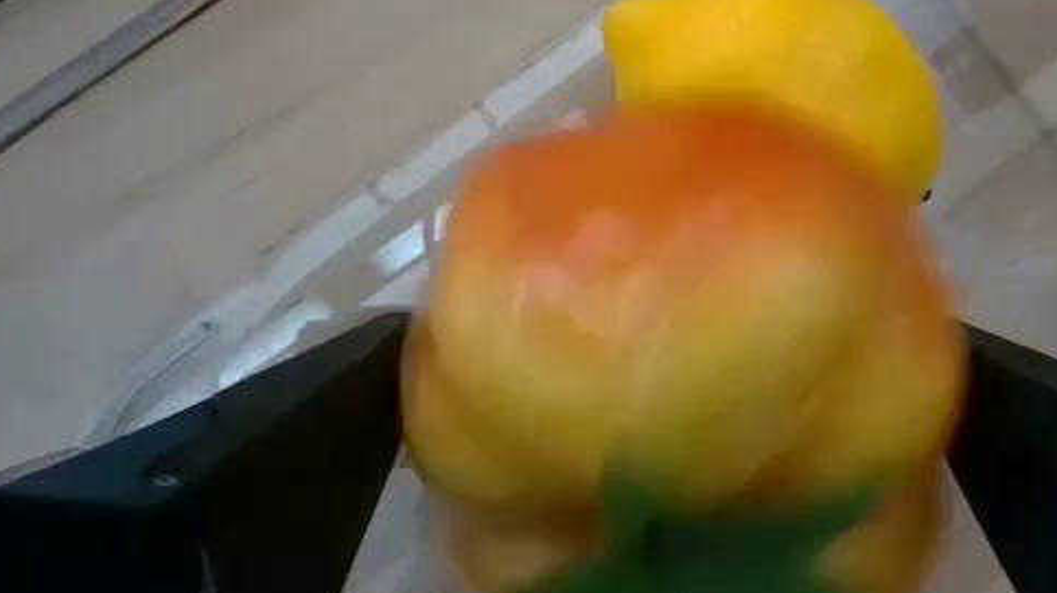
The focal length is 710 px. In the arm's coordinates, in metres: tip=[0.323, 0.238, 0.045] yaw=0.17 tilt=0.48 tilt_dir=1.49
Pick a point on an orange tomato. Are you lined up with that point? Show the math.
Orange tomato: pixel (683, 324)
Going straight down, the gripper lands at: (675, 345)
Error right in the image: about -0.006 m
Error up in the image: about 0.004 m
Image right, in the arm's axes = (cos(yaw), sin(yaw)) = (cos(0.17), sin(0.17)) = (0.986, 0.169)
Image up, in the arm's axes = (-sin(yaw), cos(yaw)) = (-0.169, 0.986)
Move = error right * image right + error up * image up = -0.006 * (0.986, 0.169) + 0.004 * (-0.169, 0.986) = (-0.007, 0.003) m
Goal = tip + move = (0.323, 0.238) + (-0.007, 0.003) = (0.316, 0.241) m
Distance to move = sqrt((-0.007)^2 + 0.003^2) = 0.008 m
Lined up (within 0.02 m)? 0.008 < 0.02, so yes
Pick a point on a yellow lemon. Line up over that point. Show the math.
Yellow lemon: pixel (782, 51)
Going straight down, the gripper lands at: (675, 345)
Error right in the image: about 0.021 m
Error up in the image: about 0.049 m
Image right, in the arm's axes = (cos(yaw), sin(yaw)) = (cos(0.17), sin(0.17)) = (0.986, 0.169)
Image up, in the arm's axes = (-sin(yaw), cos(yaw)) = (-0.169, 0.986)
Move = error right * image right + error up * image up = 0.021 * (0.986, 0.169) + 0.049 * (-0.169, 0.986) = (0.012, 0.052) m
Goal = tip + move = (0.323, 0.238) + (0.012, 0.052) = (0.335, 0.290) m
Distance to move = sqrt(0.012^2 + 0.052^2) = 0.053 m
Lined up before the move (within 0.02 m)? 0.053 >= 0.02, so no
